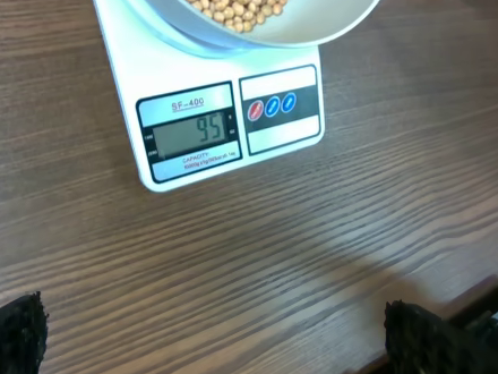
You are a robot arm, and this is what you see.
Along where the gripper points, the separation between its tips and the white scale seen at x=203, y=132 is 16.8 cm.
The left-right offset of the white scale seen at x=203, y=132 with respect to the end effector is 1.4 cm left.
